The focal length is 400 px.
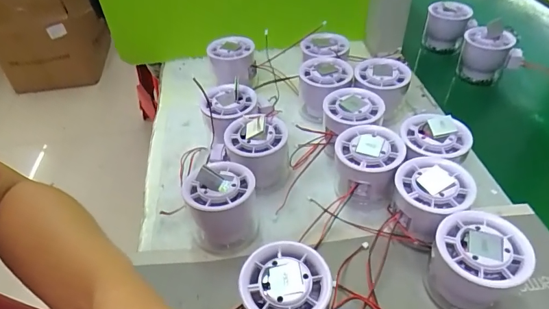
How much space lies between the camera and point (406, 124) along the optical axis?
360 millimetres

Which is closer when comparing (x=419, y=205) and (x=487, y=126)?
(x=419, y=205)

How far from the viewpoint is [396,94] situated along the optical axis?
41.5cm

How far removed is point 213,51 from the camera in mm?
483

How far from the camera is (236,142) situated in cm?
36.9

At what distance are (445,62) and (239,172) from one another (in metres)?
0.430

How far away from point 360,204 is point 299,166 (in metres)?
0.075

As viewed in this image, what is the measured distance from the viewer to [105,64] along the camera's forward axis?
221.3 centimetres

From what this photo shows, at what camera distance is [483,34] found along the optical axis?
505 millimetres

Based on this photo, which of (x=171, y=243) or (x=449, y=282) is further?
(x=171, y=243)

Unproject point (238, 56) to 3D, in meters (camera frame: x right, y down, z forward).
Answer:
(-0.043, -0.116, 0.471)

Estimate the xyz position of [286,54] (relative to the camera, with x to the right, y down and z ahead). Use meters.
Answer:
(0.019, -0.155, 0.622)

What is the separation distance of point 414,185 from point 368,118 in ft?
0.288

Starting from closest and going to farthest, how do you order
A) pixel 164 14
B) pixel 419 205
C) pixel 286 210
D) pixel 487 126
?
pixel 419 205 < pixel 286 210 < pixel 164 14 < pixel 487 126

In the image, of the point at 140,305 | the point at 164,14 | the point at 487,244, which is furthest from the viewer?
the point at 164,14

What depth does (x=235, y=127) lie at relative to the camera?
37.3 cm

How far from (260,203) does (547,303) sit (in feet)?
0.766

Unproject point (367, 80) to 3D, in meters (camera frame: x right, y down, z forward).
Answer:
(0.097, -0.078, 0.421)

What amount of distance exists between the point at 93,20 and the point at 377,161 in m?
2.122

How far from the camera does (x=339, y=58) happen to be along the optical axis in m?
0.458

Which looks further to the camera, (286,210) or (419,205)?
(286,210)

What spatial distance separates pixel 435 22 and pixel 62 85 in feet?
7.339

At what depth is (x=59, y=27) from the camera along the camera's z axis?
193.8cm
